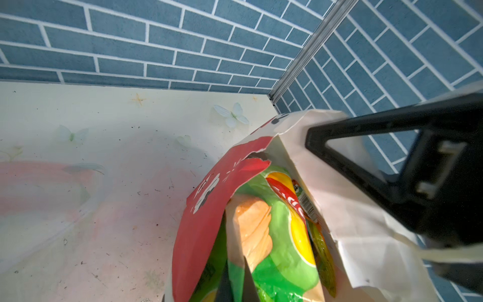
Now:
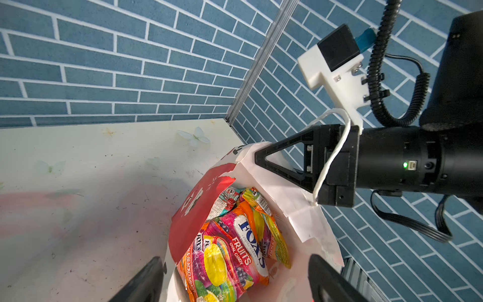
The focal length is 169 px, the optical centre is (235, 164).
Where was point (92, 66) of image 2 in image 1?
[121, 10]
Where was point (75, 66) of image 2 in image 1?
[102, 9]
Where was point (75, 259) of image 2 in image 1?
[88, 249]
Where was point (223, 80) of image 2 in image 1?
[277, 46]
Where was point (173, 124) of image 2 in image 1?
[210, 96]
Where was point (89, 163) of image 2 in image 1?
[114, 134]
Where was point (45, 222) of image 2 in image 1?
[61, 201]
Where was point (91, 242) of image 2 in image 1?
[106, 231]
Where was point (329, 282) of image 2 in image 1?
on the gripper
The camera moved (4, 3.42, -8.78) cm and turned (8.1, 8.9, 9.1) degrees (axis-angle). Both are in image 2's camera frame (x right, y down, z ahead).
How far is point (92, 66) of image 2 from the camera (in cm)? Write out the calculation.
In image 1: (121, 10)
Lens distortion: small, but non-square pixels can throw off triangulation
Depth ~ 37.2 cm
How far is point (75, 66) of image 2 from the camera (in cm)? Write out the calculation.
In image 1: (102, 9)
Lens distortion: small, but non-square pixels can throw off triangulation
Depth ~ 35.5 cm
